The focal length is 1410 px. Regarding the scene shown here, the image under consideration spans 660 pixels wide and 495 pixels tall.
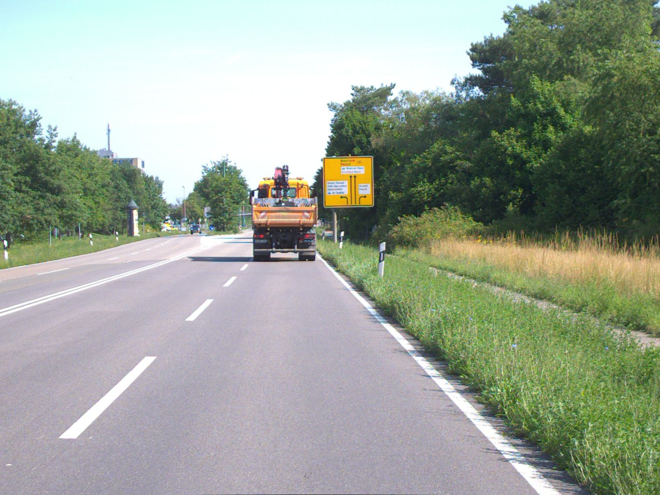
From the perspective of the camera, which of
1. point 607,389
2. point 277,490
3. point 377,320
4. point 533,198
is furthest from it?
point 533,198

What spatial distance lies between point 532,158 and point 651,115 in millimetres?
12722

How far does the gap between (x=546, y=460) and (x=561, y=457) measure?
0.10 meters

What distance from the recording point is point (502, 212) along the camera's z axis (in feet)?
242

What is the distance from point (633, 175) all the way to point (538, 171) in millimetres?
11179

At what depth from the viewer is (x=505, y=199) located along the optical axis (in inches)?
2953

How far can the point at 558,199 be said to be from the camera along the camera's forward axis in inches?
2612

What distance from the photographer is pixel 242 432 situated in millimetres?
10155

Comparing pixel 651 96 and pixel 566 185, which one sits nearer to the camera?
pixel 651 96

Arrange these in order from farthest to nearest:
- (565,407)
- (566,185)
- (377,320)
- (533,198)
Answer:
(533,198), (566,185), (377,320), (565,407)

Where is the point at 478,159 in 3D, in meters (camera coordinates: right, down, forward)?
(8.31, -4.92, 79.23)

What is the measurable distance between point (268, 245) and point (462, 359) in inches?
1603

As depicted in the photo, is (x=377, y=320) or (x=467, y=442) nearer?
(x=467, y=442)

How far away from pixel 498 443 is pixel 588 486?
1.67 meters

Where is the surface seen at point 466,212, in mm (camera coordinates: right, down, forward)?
(7069, -1790, 73344)

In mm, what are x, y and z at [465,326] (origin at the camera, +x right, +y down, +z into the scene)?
(1522, 876, 15912)

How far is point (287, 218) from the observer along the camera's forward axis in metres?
54.0

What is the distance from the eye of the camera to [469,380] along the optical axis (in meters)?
13.6

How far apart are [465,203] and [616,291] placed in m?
50.3

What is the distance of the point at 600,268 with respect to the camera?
99.3 ft

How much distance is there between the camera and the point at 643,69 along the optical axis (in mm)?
60731

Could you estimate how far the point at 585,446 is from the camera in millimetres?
8414

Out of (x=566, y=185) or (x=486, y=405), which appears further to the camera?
(x=566, y=185)
